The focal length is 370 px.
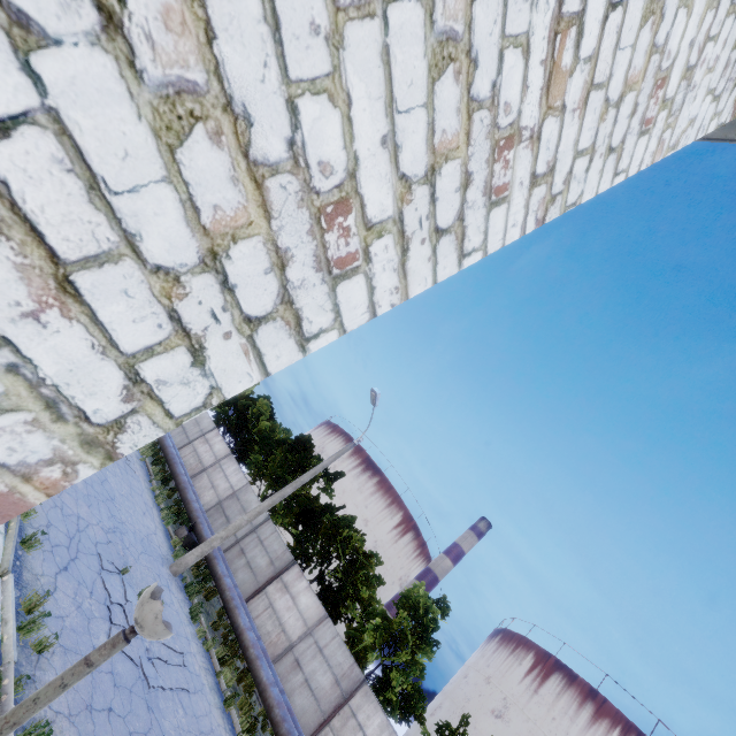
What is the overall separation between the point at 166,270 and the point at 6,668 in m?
7.31

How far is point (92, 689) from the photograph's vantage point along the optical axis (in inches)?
261

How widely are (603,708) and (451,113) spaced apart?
8525 cm

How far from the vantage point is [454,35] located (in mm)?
1734

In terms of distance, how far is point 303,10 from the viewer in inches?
52.4

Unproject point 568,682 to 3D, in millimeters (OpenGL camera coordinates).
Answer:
(33469, -52456, -61375)

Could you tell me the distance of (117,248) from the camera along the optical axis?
1331 millimetres

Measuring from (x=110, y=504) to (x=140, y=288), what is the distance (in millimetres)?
13948

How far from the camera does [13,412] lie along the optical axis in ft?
4.50

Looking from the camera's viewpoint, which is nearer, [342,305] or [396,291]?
[342,305]

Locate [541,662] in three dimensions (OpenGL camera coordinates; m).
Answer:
(30.95, -52.75, -65.81)

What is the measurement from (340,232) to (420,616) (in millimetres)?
21453

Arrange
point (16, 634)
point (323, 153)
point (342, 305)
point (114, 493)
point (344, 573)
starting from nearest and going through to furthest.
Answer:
point (323, 153) → point (342, 305) → point (16, 634) → point (114, 493) → point (344, 573)

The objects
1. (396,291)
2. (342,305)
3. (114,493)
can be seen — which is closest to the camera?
(342,305)

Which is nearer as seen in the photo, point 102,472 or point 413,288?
point 413,288

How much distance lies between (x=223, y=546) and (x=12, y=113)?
21765mm

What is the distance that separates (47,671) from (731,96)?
40.3 ft

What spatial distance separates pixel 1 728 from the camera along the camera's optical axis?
1.88 metres

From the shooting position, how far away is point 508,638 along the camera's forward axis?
7488 centimetres

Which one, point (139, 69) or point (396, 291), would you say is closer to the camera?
point (139, 69)

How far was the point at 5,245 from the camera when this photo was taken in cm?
115

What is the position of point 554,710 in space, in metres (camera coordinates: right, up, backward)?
(29.95, -54.82, -58.97)

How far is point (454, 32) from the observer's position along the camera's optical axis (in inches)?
68.1
